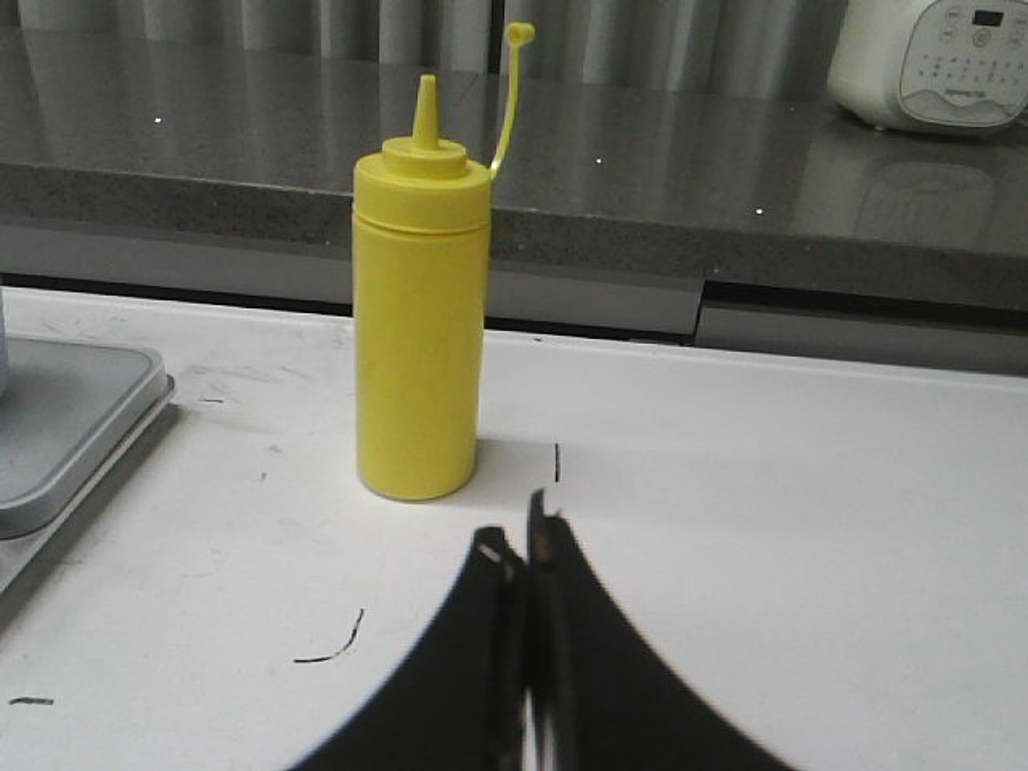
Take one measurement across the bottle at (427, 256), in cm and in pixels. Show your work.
Real size ≈ 6.2 cm
Edges: (352, 246), (488, 265)
Apparent size = √((488 - 352)² + (265 - 246)²) = 137 px
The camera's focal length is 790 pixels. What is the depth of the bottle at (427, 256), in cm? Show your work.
Distance = focal length · real size / apparent size = 790 · 6.2 / 137 = 35.8 cm
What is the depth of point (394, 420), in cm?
37.9
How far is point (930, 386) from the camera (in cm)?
56.8
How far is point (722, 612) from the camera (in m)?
0.353
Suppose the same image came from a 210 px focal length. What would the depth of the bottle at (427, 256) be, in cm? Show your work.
Distance = focal length · real size / apparent size = 210 · 6.2 / 137 = 9.5 cm
